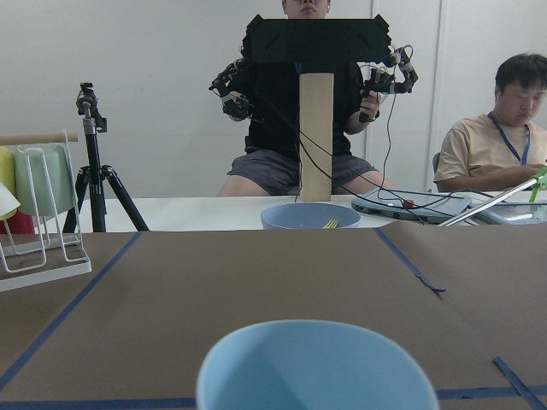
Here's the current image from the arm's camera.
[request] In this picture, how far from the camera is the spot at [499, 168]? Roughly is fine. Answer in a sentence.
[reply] The distance between the lens and the spot at [499, 168] is 1.6m.
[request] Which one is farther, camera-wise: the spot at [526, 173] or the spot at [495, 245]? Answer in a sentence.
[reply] Ranking the spot at [526, 173] and the spot at [495, 245] by depth, the farther comes out as the spot at [526, 173].
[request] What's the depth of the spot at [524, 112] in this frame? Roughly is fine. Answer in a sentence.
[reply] The picture puts the spot at [524, 112] at a depth of 1.6m.
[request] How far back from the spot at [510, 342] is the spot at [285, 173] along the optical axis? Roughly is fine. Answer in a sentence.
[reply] Taking the spot at [510, 342] as the reference, the spot at [285, 173] is farther away by 1.1m.
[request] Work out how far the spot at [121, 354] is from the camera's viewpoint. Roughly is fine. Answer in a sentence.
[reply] Along the camera's viewing axis, the spot at [121, 354] is 0.3m out.
